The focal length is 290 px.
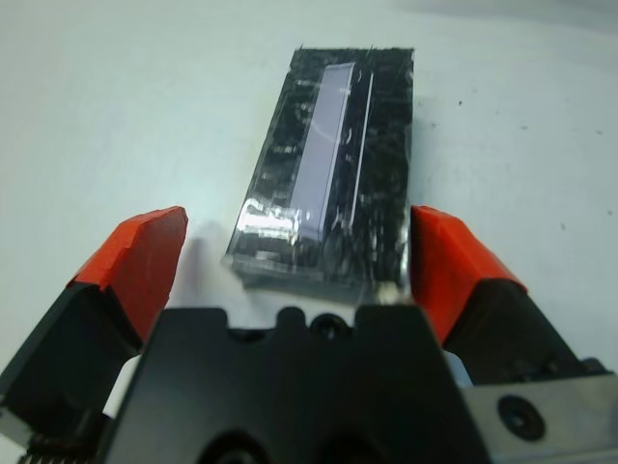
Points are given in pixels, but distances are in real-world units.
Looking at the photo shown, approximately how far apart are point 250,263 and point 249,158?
0.253 ft

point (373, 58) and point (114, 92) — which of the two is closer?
point (373, 58)

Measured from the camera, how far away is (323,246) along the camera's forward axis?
0.106 m

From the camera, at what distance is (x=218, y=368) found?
0.051 meters

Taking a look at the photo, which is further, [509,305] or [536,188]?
[536,188]

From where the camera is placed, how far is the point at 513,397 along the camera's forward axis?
4.9cm

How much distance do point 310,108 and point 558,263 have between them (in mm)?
127

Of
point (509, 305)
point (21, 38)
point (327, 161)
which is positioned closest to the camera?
point (509, 305)

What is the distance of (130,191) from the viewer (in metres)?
0.156

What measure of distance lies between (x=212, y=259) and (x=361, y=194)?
0.237ft

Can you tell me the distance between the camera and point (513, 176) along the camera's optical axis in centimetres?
14.0

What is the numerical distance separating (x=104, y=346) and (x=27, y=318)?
3.47 inches

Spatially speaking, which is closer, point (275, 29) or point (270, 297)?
point (270, 297)

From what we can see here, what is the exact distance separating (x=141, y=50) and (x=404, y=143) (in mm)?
222

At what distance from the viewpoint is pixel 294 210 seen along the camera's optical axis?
0.376 ft

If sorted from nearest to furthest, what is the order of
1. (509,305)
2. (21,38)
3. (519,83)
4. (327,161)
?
(509,305) < (327,161) < (519,83) < (21,38)

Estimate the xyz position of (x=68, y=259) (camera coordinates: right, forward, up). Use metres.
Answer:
(-0.109, 0.142, -0.008)

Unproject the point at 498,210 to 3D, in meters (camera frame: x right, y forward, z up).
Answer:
(0.096, 0.133, 0.015)

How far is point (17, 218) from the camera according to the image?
0.519 feet

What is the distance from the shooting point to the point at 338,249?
0.344 ft

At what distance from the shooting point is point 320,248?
0.106 meters

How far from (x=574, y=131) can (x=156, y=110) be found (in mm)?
240

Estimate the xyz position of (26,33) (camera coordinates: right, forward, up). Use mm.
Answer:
(-258, 270, 205)
